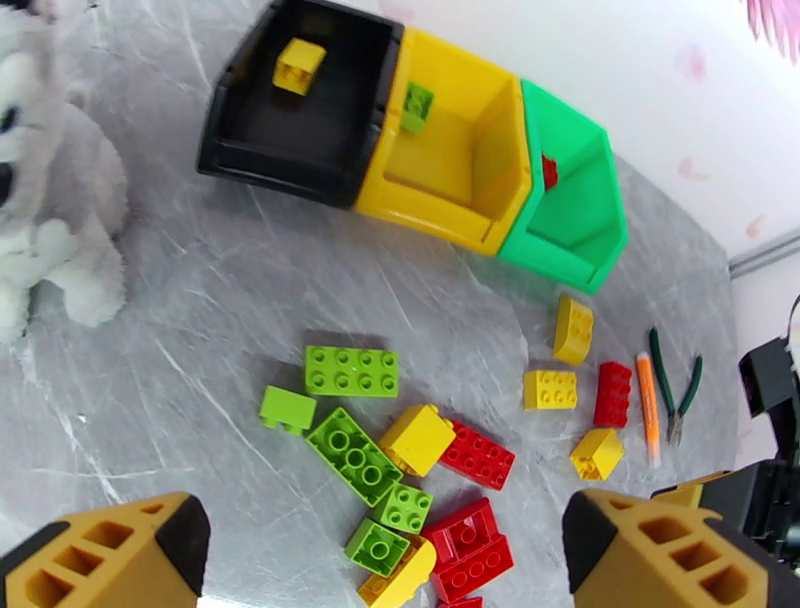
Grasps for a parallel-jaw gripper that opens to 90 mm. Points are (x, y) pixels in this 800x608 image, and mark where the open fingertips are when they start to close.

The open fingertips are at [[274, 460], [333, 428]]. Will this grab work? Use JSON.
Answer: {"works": false, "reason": "slips"}

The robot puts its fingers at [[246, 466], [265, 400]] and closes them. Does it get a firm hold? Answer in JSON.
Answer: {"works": false, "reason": "finger_hits_object"}

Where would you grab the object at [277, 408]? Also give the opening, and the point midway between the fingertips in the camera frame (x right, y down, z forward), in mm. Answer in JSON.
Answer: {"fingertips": [[255, 430], [313, 395]], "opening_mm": 46, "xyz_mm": [-68, 65, 265]}

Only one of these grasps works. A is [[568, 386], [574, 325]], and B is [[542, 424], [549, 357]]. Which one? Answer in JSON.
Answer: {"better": "B", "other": "finger_hits_object"}

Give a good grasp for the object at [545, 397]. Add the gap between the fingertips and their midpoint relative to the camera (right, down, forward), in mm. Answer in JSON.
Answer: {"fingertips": [[544, 362], [546, 421]], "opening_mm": 53, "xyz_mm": [138, 69, 347]}

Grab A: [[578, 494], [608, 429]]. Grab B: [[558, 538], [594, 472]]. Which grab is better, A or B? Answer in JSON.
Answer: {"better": "A", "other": "finger_hits_object"}

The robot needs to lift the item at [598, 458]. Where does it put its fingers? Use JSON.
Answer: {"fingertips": [[588, 417], [592, 489]]}

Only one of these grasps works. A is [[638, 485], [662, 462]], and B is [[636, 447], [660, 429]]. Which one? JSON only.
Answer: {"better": "B", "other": "slips"}

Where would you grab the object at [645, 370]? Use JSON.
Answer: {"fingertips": [[637, 451], [659, 410]]}

